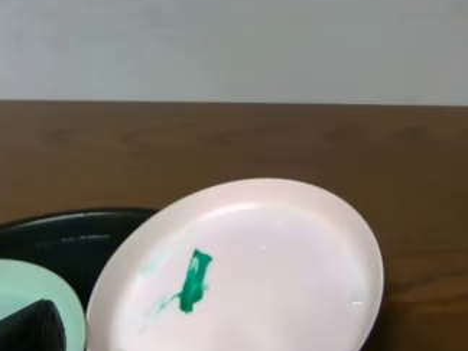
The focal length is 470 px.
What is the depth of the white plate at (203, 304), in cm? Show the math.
True size ≈ 17.4 cm
Endpoints: (90, 304), (379, 304)
Apparent size = 379 − 90 = 289 px
Distance from the camera = focal length × true size ÷ apparent size = 470 × 17.4 ÷ 289 = 28.3 cm
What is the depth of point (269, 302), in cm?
28.7
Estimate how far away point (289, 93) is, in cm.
59.1
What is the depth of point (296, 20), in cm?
54.5
